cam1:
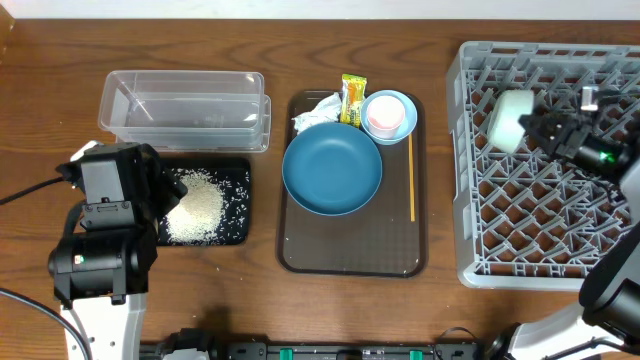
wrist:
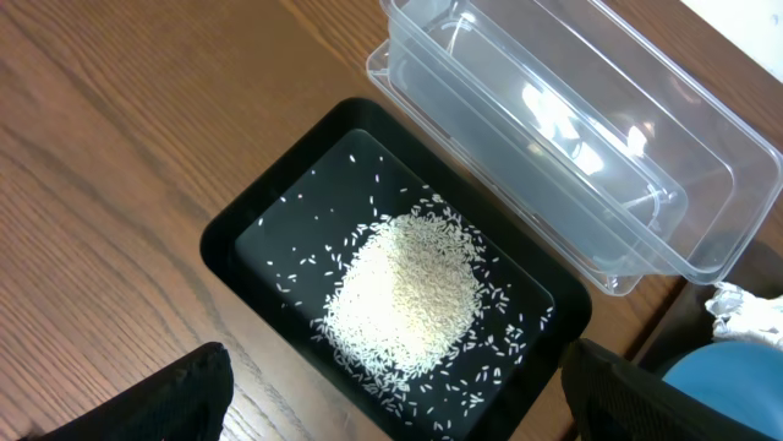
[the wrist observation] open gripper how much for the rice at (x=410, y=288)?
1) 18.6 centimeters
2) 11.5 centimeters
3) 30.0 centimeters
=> 2) 11.5 centimeters
